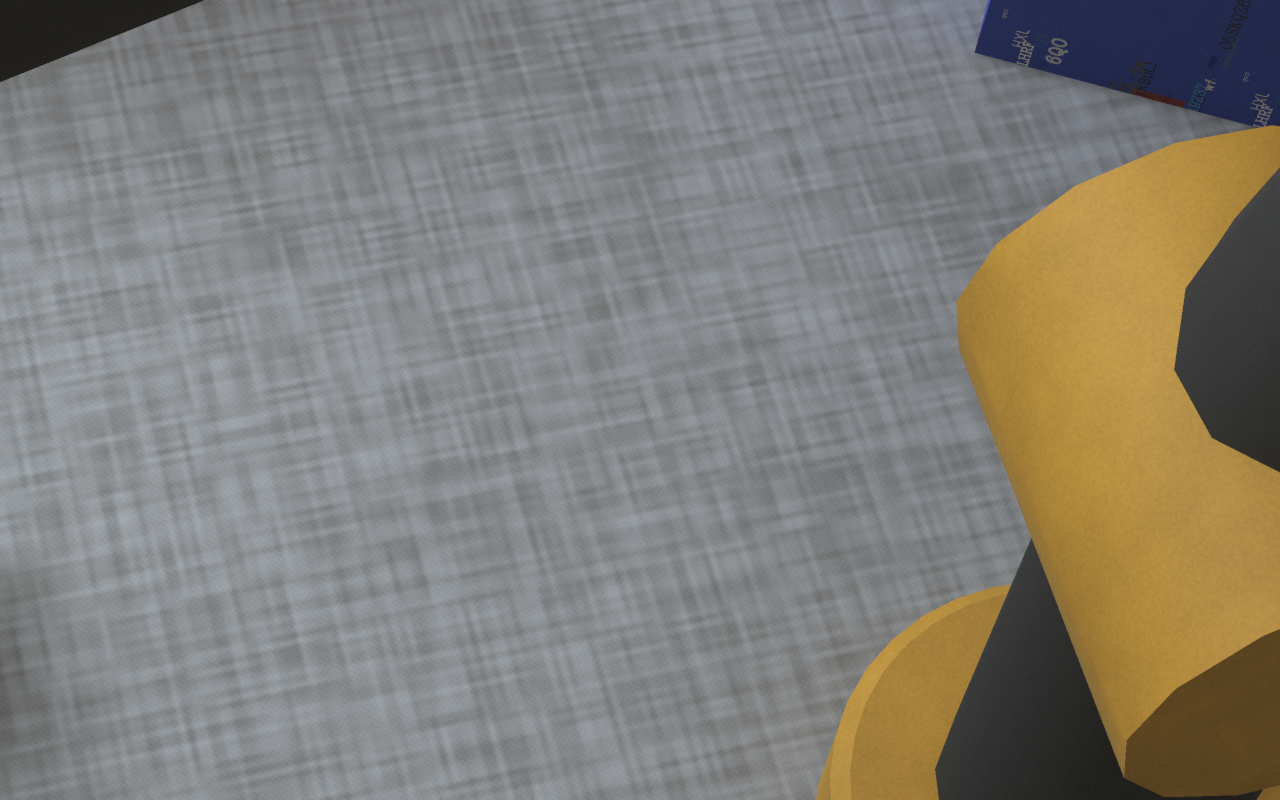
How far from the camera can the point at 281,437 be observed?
2.559ft

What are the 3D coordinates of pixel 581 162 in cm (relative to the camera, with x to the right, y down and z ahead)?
(-1.5, -6.2, 83.0)

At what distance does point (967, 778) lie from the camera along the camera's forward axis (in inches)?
26.79

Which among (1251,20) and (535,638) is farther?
(1251,20)

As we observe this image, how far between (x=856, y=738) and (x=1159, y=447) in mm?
185

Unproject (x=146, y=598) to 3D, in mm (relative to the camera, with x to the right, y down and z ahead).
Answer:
(-117, 47, 754)

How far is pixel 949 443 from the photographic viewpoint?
79.7cm

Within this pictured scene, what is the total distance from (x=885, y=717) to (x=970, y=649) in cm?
2.7

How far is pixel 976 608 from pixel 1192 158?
0.193 metres

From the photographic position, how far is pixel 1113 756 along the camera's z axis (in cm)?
62.3

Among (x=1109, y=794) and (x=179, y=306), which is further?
(x=179, y=306)

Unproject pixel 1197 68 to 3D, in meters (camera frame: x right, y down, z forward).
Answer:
(0.148, -0.088, 0.842)

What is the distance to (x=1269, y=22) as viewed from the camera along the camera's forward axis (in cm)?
81.9

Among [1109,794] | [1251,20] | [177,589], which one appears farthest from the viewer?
[1251,20]

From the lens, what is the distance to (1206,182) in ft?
1.848

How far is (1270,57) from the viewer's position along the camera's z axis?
2.725 feet

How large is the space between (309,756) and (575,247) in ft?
0.516

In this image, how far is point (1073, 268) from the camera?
0.567 m

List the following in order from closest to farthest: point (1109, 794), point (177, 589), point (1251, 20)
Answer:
point (1109, 794) < point (177, 589) < point (1251, 20)

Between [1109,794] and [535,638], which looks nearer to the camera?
[1109,794]

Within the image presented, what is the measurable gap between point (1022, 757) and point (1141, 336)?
127 millimetres

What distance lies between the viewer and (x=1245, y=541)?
534mm

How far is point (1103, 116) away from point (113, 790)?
1.055 feet
